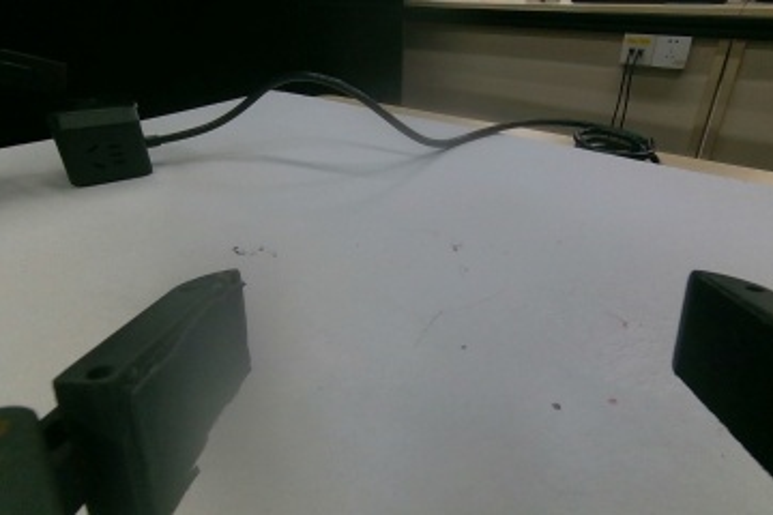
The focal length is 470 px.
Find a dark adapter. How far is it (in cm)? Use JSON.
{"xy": [97, 134], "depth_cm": 35.5}
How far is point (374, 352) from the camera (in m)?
0.20
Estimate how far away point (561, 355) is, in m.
0.20
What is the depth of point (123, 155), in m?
0.37
